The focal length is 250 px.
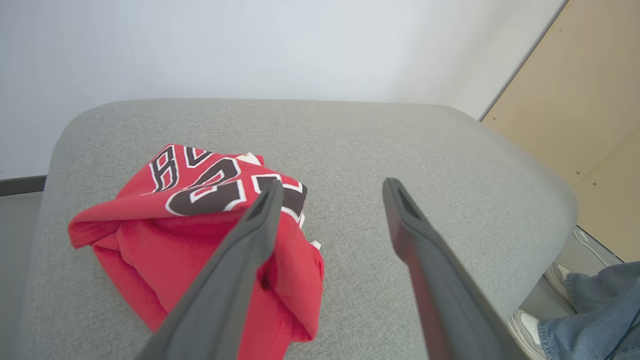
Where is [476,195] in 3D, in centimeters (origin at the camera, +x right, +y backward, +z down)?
(27.7, -44.7, 2.7)

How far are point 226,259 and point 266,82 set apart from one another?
0.69 metres

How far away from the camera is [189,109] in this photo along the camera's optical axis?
0.41 meters

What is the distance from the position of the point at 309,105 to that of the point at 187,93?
319mm

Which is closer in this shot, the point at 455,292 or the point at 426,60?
the point at 455,292

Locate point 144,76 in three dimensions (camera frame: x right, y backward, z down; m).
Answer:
(-0.386, -0.568, -0.226)

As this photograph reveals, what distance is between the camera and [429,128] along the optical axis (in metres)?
0.60

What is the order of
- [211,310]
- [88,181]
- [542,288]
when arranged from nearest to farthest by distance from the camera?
[211,310] < [88,181] < [542,288]

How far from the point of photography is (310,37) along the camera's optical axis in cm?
66.0

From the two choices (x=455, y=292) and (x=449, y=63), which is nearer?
(x=455, y=292)

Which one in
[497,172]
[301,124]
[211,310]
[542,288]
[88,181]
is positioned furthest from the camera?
[542,288]

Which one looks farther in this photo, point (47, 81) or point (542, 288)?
point (542, 288)

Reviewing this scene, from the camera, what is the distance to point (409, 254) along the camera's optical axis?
8.3cm

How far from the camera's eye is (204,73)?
0.62 m

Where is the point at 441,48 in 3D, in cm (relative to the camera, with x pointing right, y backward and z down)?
(40.0, -86.0, -43.2)

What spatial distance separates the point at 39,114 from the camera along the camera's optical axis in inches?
20.51

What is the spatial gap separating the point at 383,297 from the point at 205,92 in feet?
2.02

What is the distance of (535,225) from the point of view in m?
0.45

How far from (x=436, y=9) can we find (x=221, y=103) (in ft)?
2.24

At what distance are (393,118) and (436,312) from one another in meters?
0.57

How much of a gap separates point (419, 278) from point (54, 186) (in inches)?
14.60

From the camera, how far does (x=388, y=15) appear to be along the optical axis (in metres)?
0.70

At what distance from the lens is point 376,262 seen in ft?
0.91
